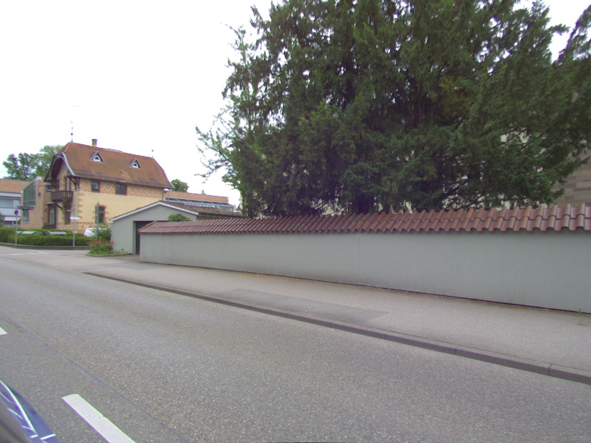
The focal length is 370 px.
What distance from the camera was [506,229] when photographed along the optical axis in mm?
6907

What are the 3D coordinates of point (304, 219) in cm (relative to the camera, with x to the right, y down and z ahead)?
(32, -7, 1291)

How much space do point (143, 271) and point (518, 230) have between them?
12.4 metres

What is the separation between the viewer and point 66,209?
4423 cm

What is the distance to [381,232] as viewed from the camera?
28.9 feet

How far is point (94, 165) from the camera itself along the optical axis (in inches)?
1768

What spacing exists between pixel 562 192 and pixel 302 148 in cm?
690

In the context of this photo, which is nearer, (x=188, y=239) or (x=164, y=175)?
(x=188, y=239)

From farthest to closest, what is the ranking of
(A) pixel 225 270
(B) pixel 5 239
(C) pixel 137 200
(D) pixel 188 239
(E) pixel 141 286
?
(C) pixel 137 200
(B) pixel 5 239
(D) pixel 188 239
(A) pixel 225 270
(E) pixel 141 286

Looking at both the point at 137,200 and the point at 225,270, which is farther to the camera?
the point at 137,200

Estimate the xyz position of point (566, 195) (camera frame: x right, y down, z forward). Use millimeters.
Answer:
(6301, -595, 8318)

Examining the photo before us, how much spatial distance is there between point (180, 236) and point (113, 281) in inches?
144

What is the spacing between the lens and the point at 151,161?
5224 cm

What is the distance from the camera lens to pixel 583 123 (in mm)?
8527

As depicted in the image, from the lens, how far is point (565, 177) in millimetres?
9138

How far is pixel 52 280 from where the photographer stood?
12.2m

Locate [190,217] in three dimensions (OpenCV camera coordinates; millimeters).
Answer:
(-6116, -212, 21892)

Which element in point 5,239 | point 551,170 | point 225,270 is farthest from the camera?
point 5,239

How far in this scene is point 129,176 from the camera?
47744 millimetres

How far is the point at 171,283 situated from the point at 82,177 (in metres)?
38.0

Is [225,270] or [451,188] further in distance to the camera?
[225,270]

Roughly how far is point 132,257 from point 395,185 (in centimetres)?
1896

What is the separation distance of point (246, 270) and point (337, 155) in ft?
15.8
